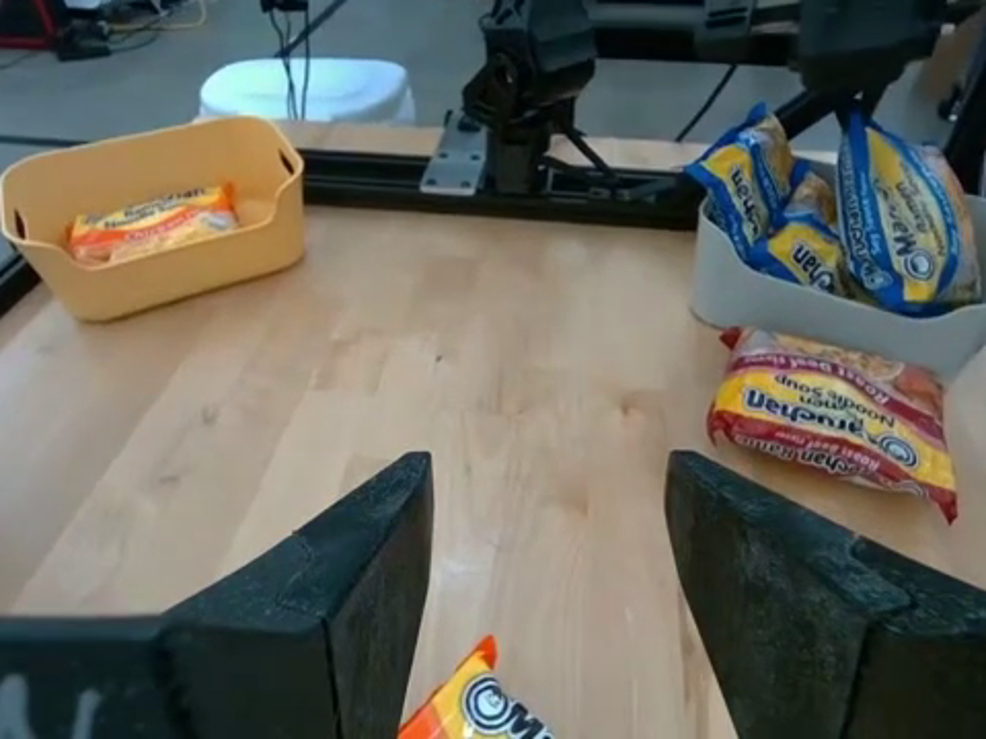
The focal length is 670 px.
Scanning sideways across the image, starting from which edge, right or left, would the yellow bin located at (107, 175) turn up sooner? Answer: Left.
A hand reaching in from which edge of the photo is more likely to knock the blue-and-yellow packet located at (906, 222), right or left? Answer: Right.
